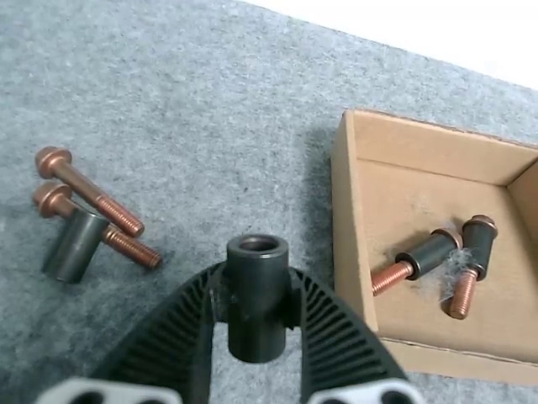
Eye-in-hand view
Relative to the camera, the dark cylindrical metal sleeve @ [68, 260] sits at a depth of 7.0 inches.
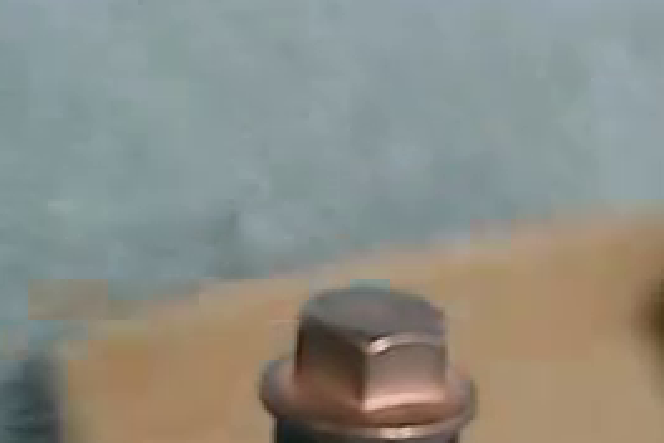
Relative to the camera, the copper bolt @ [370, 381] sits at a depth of 4.4 inches.
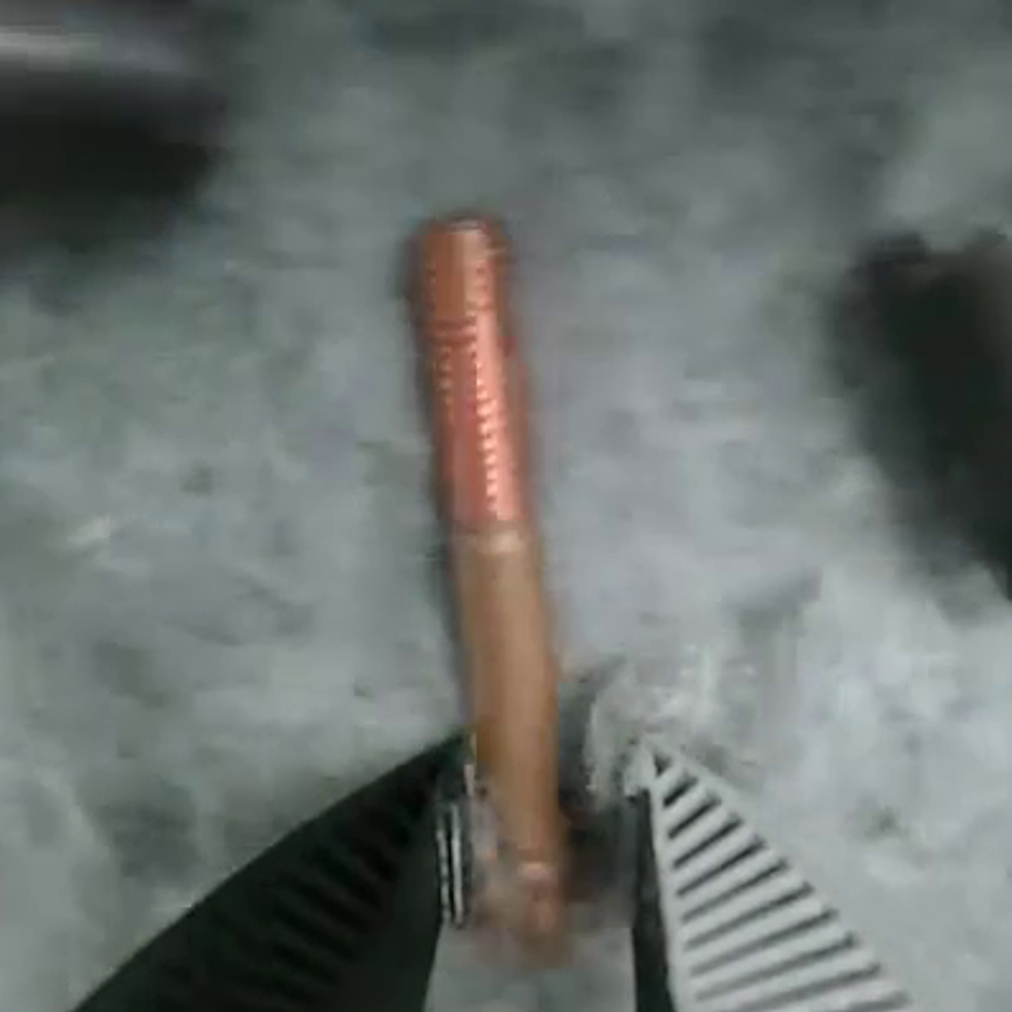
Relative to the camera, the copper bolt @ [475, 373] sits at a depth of 4.5 inches.
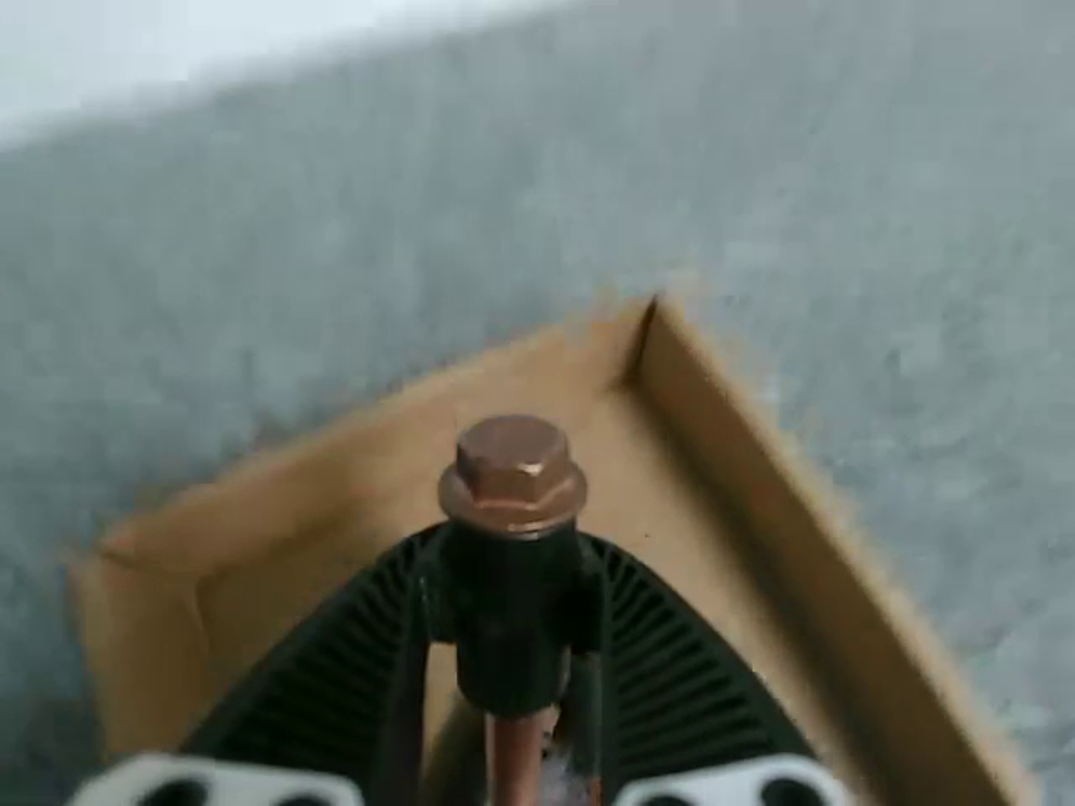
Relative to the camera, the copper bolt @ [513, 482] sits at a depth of 3.8 inches.
